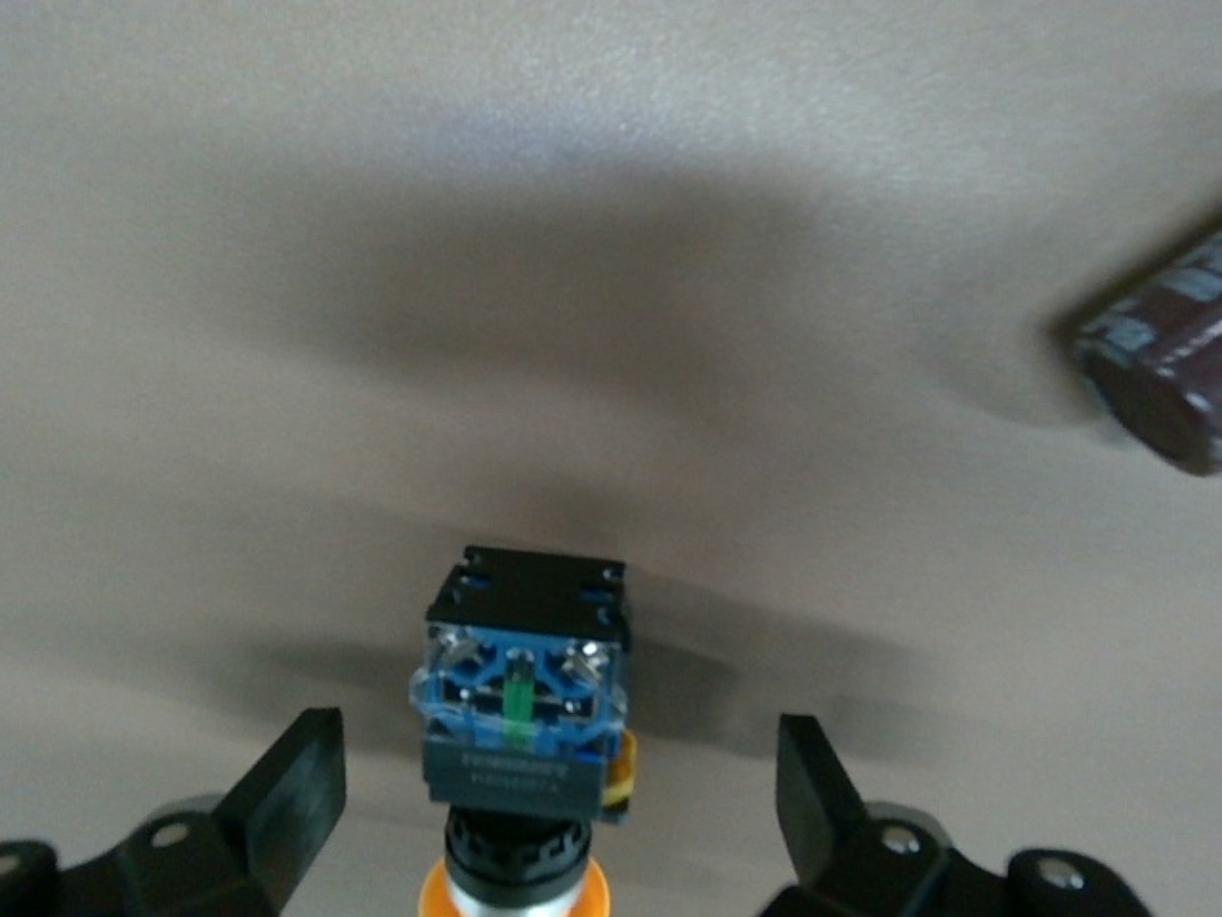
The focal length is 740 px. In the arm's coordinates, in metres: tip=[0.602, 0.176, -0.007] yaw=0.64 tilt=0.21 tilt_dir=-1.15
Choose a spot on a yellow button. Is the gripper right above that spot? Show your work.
Yellow button: at (518, 719)
Going straight down, the gripper lands at: (567, 730)
Offset right in the picture ≈ -0.004 m
Offset up in the picture ≈ 0.027 m
Picture right, in the arm's axes = (cos(yaw), sin(yaw)) = (cos(0.64), sin(0.64)) = (0.802, 0.597)
Picture up, in the arm's axes = (-sin(yaw), cos(yaw)) = (-0.597, 0.802)
Move = offset right · picture right + offset up · picture up = -0.004 · (0.802, 0.597) + 0.027 · (-0.597, 0.802) = (-0.019, 0.019) m
New position = tip + move = (0.602, 0.176) + (-0.019, 0.019) = (0.583, 0.195) m
Length of the move = √((-0.019)² + 0.019²) = 0.027 m
Lined up (within 0.02 m)? 0.027 ≥ 0.02, so no
